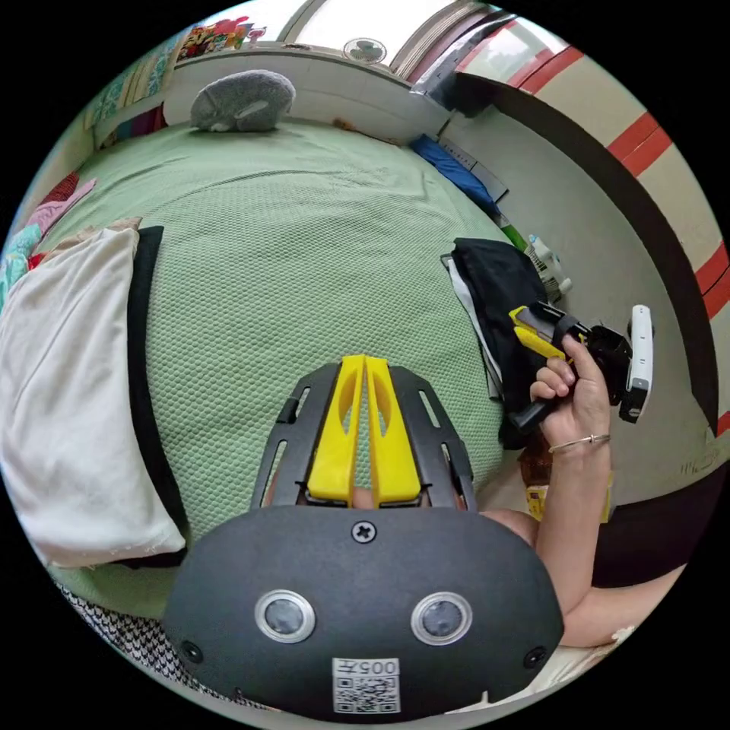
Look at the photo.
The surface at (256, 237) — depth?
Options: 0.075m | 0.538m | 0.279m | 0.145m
0.279m
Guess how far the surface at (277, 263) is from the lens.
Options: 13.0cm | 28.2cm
28.2cm
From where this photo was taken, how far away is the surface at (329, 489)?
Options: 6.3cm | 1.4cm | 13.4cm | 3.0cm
6.3cm
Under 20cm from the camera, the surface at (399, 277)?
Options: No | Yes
No
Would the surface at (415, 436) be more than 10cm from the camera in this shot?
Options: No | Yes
No
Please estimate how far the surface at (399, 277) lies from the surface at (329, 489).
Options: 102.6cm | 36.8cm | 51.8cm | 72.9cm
36.8cm
